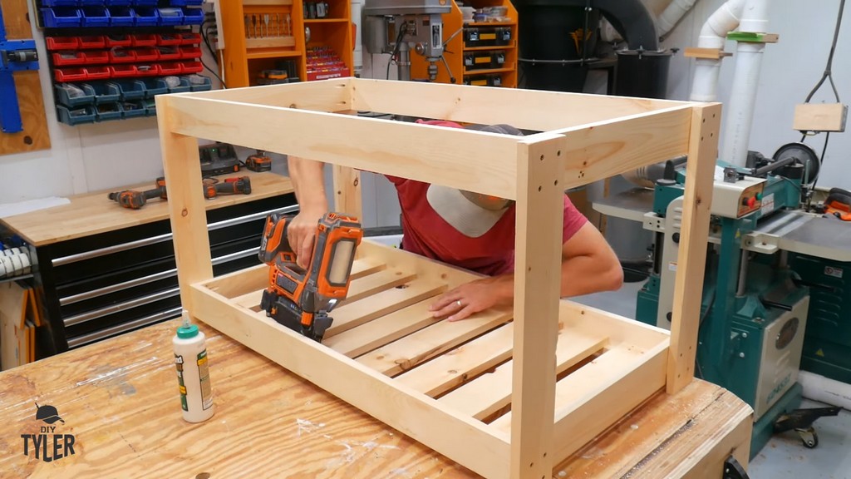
is the man in red t-shirt further away than 4.6 meters from cam
(yes/no) -> no
Work out which of the wooden support block at (820, 116) and the orange nail gun is closer to the camera. -> the orange nail gun
i need the depth for the wood glue bottle
Round it. -> roughly 1.7 meters
Need to know the nearer one: the surface at (76, 142) or the surface at (772, 304). -> the surface at (772, 304)
Can you estimate how far the man in red t-shirt at (466, 236) is from the orange nail gun at (312, 283)? Round it. -> roughly 0.5 meters
How far from the camera would you say the surface at (141, 361) is? Round it. -> roughly 1.9 meters
